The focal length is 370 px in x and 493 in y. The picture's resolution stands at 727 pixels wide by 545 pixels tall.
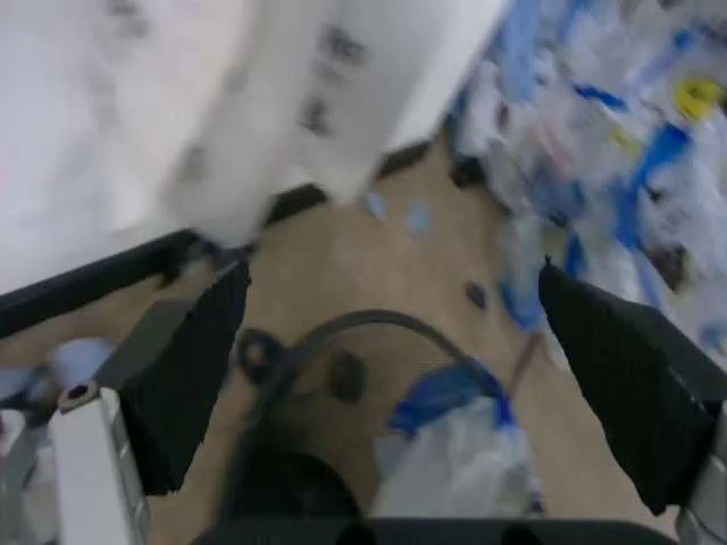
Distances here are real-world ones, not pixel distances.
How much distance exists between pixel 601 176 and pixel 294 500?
0.79 metres

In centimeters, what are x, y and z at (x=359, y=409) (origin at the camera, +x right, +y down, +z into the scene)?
(-0.3, 14.5, 53.7)

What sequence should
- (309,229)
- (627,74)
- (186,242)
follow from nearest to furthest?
1. (186,242)
2. (309,229)
3. (627,74)

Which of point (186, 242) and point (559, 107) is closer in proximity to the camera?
point (186, 242)

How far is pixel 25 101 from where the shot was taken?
259mm

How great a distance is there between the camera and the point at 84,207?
34.4 centimetres

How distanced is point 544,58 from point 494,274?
1.234ft

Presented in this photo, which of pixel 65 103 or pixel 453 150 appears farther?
pixel 453 150

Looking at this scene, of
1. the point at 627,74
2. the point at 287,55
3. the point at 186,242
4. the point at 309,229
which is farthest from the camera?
the point at 627,74

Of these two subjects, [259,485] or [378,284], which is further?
[378,284]

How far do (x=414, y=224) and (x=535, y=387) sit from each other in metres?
0.36

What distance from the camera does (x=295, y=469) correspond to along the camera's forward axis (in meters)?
0.47

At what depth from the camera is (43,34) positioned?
0.24 meters

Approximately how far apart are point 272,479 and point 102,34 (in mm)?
379

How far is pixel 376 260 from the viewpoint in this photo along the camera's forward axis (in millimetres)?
678

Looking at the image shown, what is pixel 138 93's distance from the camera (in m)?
0.29

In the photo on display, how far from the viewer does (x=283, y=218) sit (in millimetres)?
601

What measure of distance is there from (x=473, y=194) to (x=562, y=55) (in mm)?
309

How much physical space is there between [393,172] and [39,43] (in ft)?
2.04

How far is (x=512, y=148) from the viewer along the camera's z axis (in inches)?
34.12

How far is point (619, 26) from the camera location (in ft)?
2.76

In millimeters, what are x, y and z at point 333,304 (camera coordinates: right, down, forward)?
(-45, 34, 594)

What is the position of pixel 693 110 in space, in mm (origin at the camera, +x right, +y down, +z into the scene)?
(656, -247, 723)
